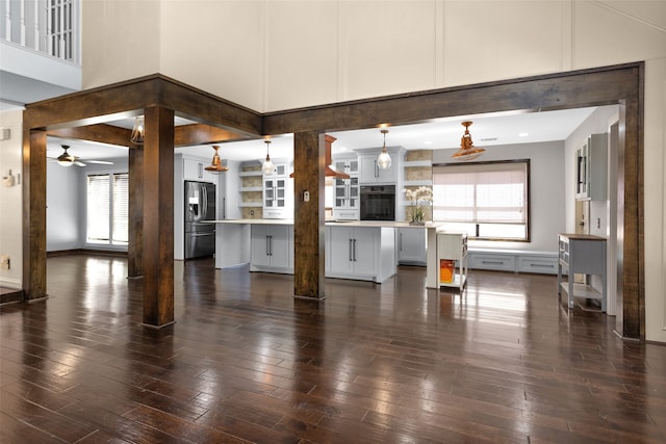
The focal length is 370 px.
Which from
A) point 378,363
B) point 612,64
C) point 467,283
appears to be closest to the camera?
point 378,363

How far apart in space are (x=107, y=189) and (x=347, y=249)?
751 centimetres

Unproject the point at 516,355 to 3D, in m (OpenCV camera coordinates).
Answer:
(1.43, 1.04, 2.85)

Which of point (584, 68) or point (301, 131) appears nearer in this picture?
point (584, 68)

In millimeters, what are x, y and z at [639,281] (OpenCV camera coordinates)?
(2667, 516, 3189)

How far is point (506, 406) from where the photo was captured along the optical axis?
2.08m

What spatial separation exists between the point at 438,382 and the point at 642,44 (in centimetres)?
332

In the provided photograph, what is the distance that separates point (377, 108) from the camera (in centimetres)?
411

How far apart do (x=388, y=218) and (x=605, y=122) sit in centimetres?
432

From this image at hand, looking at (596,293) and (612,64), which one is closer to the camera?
(612,64)

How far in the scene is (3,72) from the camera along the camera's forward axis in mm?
3535

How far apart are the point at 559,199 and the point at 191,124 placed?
6.80 m

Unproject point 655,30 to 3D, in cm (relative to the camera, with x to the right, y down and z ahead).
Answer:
(273, -162, 311)

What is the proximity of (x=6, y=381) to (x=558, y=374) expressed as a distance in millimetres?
3644

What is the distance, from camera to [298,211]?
470 cm

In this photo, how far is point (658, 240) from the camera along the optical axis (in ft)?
10.3

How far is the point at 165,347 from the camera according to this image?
2.98 m

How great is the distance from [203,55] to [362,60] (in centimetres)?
184

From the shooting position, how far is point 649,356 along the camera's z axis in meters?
2.85

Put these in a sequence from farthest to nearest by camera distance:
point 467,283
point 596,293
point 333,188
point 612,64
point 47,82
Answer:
point 333,188 → point 467,283 → point 596,293 → point 47,82 → point 612,64

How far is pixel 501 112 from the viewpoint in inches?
142

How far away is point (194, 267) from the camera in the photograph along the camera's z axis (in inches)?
286

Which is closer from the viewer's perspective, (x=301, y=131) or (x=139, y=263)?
(x=301, y=131)
